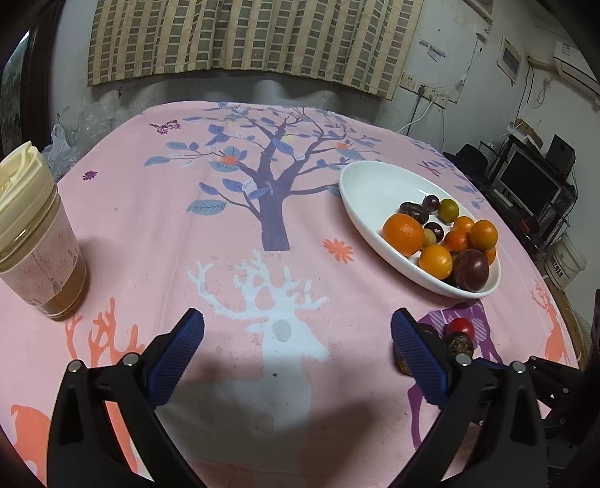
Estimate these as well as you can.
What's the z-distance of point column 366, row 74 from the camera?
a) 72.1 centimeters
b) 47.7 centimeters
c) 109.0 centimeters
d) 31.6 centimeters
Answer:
a) 72.1 centimeters
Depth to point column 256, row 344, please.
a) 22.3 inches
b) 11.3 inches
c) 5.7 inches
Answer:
c) 5.7 inches
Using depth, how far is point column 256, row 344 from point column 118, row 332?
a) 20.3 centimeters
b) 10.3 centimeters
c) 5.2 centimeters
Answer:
b) 10.3 centimeters
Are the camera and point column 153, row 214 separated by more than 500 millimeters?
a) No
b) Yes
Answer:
a) No
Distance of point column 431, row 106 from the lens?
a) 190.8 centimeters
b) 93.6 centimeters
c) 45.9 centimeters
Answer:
b) 93.6 centimeters
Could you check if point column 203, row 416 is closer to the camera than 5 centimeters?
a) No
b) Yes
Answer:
a) No
